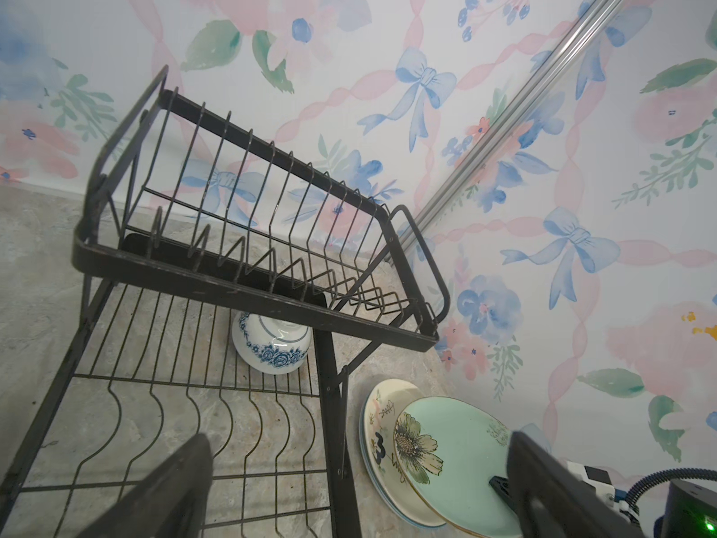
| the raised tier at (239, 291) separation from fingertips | 4.7 in |
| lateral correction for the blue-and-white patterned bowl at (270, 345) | left |
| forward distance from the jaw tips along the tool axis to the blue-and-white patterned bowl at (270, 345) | 9.9 in |
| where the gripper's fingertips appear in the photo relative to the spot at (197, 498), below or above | above |
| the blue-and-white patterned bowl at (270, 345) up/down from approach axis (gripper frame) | down by 6.4 in |
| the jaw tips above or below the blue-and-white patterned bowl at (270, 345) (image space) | below |
